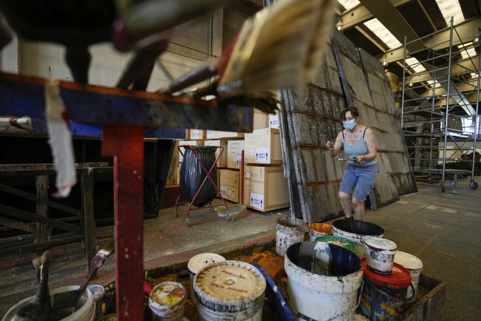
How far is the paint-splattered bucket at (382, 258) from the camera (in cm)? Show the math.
Edge pixels: (381, 238), (381, 274)
Real size ≈ 25.0 cm
Size in the image = 274 - 238 = 36 px
Focal length ≈ 210 px
Depth = focal length · real size / size in the image = 210 · 25.0 / 36 = 145.8 cm
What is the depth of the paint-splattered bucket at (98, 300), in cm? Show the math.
Edge pixels: (89, 285), (97, 320)
Real size ≈ 22.3 cm
Size in the image = √((97 - 89)² + (320 - 285)²) = 36 px
Depth = focal length · real size / size in the image = 210 · 22.3 / 36 = 130.1 cm
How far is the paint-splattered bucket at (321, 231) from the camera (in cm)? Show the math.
Edge pixels: (308, 232), (332, 232)
Real size ≈ 26.5 cm
Size in the image = 332 - 308 = 24 px
Depth = focal length · real size / size in the image = 210 · 26.5 / 24 = 231.9 cm
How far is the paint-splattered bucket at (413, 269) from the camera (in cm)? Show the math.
Edge pixels: (416, 256), (406, 297)
Real size ≈ 33.8 cm
Size in the image = √((416 - 406)² + (297 - 256)²) = 42 px
Depth = focal length · real size / size in the image = 210 · 33.8 / 42 = 169.0 cm
